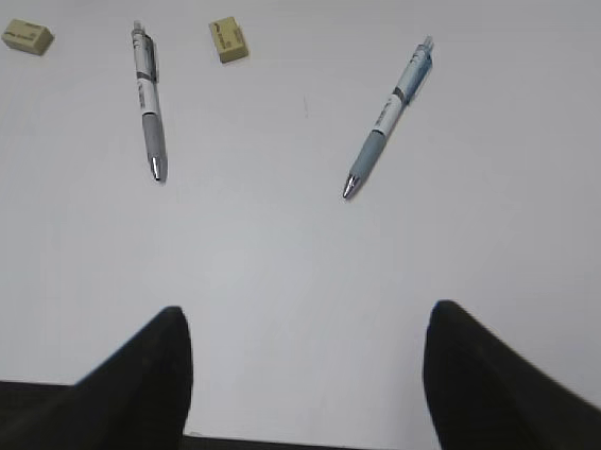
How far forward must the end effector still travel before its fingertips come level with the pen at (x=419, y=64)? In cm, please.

30

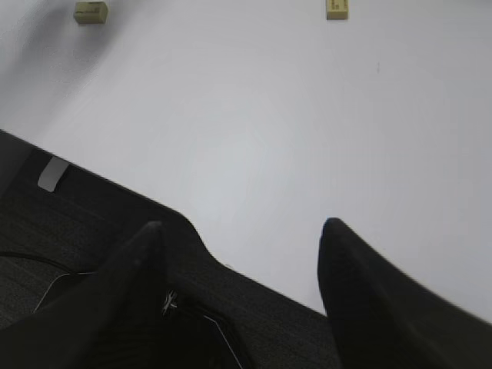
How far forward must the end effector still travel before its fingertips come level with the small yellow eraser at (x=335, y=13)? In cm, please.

32

